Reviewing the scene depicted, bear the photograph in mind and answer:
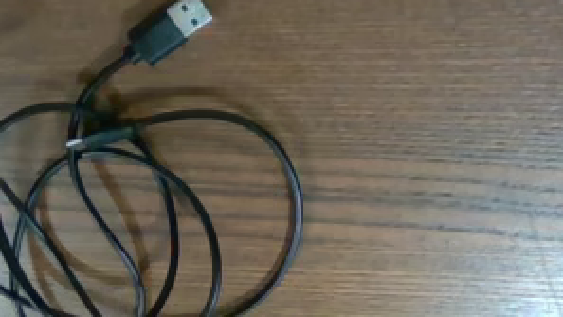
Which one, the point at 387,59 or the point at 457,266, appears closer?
the point at 387,59

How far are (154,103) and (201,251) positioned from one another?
2.60 inches

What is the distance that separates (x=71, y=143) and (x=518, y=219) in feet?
0.580

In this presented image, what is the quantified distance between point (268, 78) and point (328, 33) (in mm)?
27

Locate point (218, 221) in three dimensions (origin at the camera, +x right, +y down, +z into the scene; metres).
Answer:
(-0.026, 0.026, 0.254)

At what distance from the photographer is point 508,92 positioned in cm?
23.2

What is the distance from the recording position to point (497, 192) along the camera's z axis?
24.4cm

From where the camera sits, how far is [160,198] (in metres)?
0.252

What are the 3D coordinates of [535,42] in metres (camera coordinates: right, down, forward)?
(0.086, -0.039, 0.227)

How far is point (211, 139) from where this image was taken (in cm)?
24.3

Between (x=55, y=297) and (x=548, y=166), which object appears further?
(x=55, y=297)

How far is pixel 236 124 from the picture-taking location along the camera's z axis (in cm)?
24.1

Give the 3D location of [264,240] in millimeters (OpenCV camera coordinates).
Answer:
(-8, 34, 255)

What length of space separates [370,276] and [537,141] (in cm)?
8.1

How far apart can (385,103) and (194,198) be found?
0.271 ft

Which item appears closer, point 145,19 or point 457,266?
point 145,19

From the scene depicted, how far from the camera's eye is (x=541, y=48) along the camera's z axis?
0.227m

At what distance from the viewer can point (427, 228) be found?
0.821ft

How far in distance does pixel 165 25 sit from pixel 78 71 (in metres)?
0.041

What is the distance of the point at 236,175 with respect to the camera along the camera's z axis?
9.73 inches

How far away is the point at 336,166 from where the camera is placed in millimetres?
244
